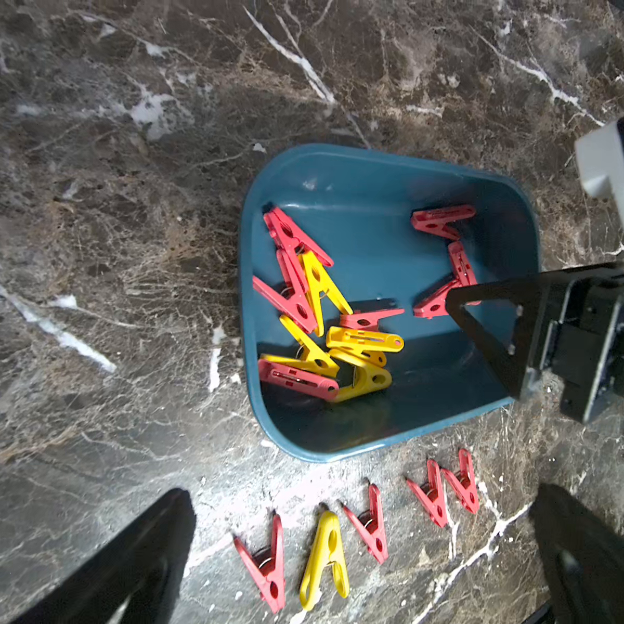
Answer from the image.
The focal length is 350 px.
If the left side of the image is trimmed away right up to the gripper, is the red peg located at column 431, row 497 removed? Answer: no
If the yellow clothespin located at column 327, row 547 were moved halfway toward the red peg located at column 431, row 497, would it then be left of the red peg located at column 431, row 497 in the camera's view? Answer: yes
